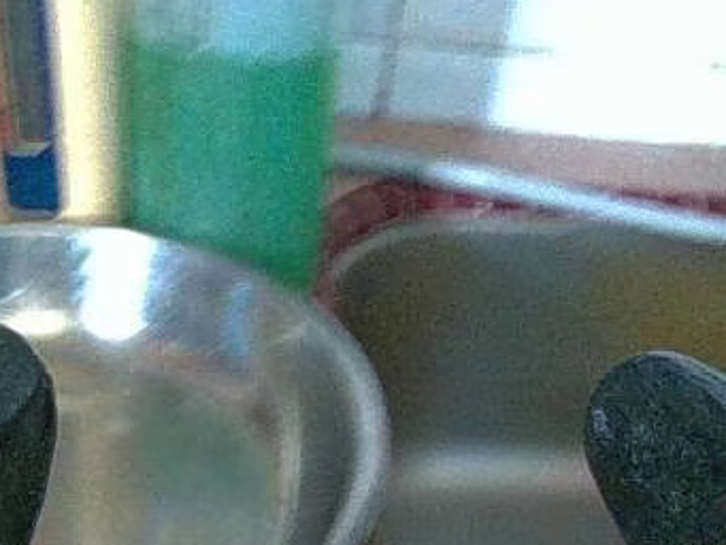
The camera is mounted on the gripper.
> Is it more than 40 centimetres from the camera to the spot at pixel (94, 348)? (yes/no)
No
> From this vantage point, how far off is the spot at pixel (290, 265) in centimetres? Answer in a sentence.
That's 26.7 centimetres.
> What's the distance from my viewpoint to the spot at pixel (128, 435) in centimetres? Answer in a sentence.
The camera is 21.3 centimetres from the spot at pixel (128, 435).
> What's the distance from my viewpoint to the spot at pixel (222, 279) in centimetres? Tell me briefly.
Depth: 23.4 centimetres.
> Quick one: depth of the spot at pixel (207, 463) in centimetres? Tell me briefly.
Roughly 21.1 centimetres.
